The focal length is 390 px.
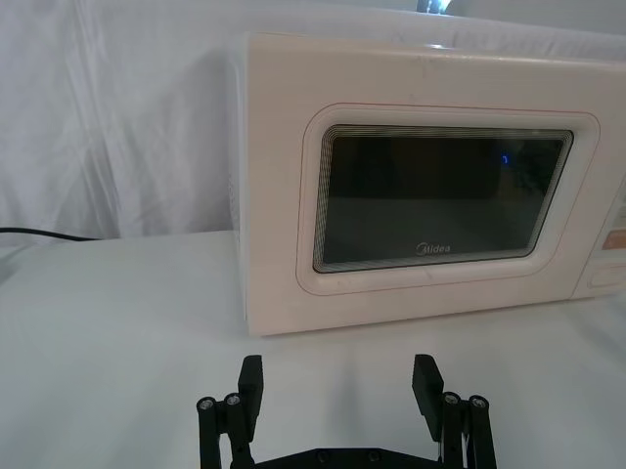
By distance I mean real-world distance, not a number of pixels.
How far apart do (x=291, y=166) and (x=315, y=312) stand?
136 millimetres

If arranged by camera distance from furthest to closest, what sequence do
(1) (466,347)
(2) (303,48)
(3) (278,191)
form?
1. (1) (466,347)
2. (3) (278,191)
3. (2) (303,48)

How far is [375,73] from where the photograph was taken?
0.850 feet

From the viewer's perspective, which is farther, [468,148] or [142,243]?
[142,243]

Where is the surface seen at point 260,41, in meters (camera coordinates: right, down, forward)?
(-0.034, -0.118, 0.235)

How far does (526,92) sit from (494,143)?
0.04 metres

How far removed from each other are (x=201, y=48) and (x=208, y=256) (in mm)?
275

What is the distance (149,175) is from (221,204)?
0.375 feet

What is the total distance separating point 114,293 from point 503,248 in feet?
1.31

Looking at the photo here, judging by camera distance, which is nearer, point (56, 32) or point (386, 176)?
point (386, 176)

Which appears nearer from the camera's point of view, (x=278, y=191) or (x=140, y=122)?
(x=278, y=191)

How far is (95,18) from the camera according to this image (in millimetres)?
458

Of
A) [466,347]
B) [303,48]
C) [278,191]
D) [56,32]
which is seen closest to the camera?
[303,48]

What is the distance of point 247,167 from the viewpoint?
0.882 feet

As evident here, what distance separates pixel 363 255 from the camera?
33.6 cm

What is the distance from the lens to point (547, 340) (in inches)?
14.99

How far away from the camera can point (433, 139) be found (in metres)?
0.30

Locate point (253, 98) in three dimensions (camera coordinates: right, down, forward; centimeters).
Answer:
(-4.0, -8.7, 24.7)

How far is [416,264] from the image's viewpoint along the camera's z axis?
1.173 ft

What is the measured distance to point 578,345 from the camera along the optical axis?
0.38 m

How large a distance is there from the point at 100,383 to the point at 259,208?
0.19 meters

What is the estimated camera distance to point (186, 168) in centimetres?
57.5

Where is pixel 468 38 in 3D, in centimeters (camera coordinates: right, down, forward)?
(24.4, -31.7, 61.9)
